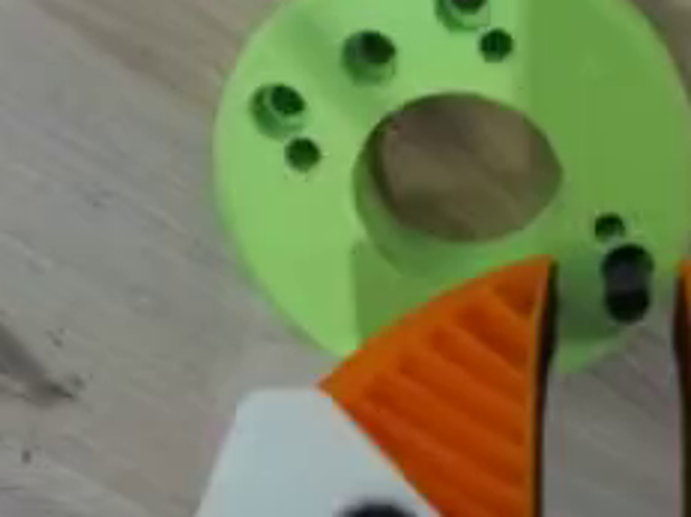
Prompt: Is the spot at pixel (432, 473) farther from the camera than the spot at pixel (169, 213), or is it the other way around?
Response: the spot at pixel (169, 213)

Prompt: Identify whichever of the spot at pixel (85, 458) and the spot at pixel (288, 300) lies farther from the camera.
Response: the spot at pixel (85, 458)

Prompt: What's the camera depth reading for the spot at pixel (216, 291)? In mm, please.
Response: 237mm

